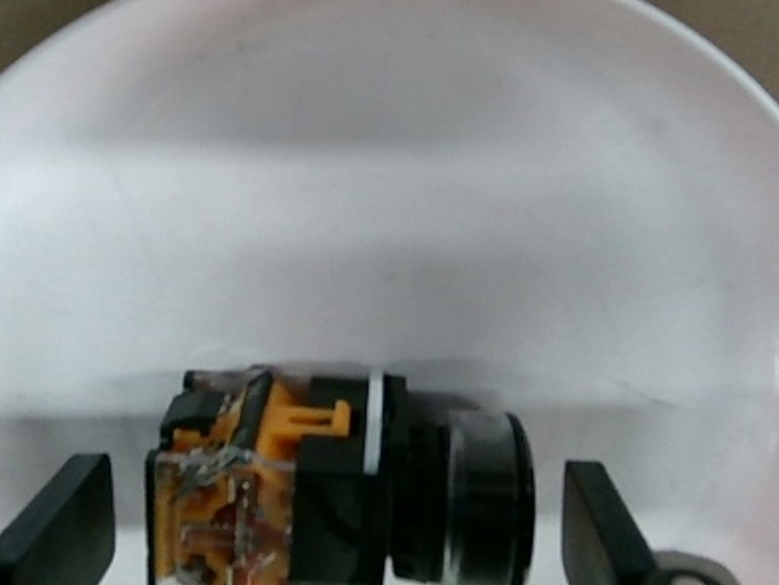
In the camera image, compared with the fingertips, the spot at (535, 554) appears lower.
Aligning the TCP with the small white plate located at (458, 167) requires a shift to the right.
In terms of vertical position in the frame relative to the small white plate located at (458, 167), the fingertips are further down.
